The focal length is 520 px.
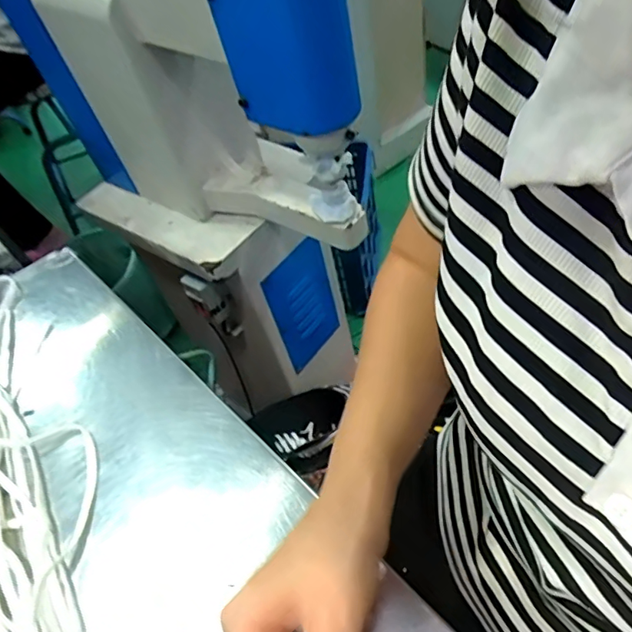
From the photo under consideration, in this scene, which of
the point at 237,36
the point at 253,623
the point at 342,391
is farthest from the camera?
the point at 342,391

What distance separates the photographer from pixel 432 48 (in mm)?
1944

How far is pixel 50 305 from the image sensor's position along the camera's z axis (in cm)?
55.3

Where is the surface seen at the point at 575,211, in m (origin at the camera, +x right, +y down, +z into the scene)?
(0.097, -0.039, 0.186)

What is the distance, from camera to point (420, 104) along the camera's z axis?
193.4cm

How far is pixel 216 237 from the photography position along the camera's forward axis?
750 millimetres

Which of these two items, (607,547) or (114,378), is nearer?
(607,547)

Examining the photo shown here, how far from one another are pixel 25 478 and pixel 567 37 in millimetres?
442

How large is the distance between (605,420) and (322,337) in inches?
32.69

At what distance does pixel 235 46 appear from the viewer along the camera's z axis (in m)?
0.556

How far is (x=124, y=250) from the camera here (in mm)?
1458

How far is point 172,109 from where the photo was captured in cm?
78.0

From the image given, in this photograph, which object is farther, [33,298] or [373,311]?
[33,298]

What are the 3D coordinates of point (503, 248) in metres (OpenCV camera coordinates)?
(0.079, -0.028, 0.212)

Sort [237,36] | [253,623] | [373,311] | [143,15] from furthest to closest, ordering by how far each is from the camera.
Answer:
1. [143,15]
2. [237,36]
3. [373,311]
4. [253,623]

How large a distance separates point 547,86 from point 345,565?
0.706 ft

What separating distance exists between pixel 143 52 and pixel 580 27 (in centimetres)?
62.7

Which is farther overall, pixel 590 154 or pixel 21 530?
pixel 21 530

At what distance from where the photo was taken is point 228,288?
82.2cm

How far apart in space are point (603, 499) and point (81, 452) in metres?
0.381

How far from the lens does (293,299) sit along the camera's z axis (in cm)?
89.1

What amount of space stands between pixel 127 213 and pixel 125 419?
47.5cm

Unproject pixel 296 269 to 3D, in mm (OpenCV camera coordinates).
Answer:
(-27, -70, 869)
